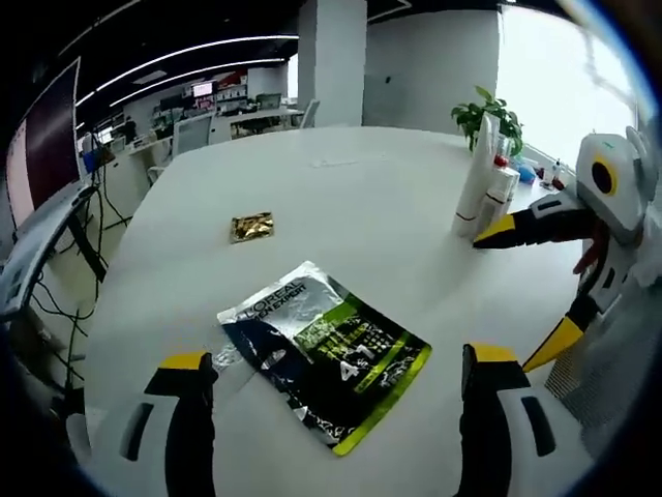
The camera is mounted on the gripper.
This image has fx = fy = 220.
Report the depth value at the point at (441, 390). Approx. 0.137 meters
Quick one: the point at (150, 263) or the point at (404, 117), which is farther out from the camera? The point at (404, 117)
The point at (371, 253) — depth? Approx. 0.266 meters
Checking: how far is the point at (188, 144) from my camera right now? Approx. 1.250 meters
Determine whether the point at (318, 234) is located at a distance greater than 0.4 meters from the camera. Yes or no? No
need distance the point at (404, 117) to the point at (441, 390) Approx. 3.409 meters
Could you estimate how far the point at (366, 165) is from the camera? Approx. 0.522 meters
